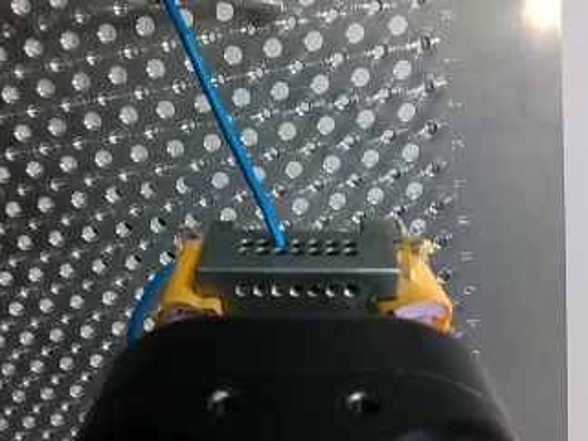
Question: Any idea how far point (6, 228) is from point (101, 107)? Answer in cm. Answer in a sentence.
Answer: The estimated distance from point (101, 107) to point (6, 228) is 10.3 centimeters.

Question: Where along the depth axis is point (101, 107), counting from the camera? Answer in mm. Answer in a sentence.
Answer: Seen from the camera, point (101, 107) lies at a depth of 320 millimeters.

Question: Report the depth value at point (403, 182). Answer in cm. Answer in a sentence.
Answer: From the viewpoint of this photo, point (403, 182) is 31.2 centimeters away.

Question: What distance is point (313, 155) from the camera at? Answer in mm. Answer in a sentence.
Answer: Point (313, 155) is at a depth of 313 millimeters.

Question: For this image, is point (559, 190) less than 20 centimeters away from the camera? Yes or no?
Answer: No.

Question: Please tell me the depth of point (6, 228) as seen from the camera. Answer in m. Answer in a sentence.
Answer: The estimated depth of point (6, 228) from the camera is 0.349 meters.

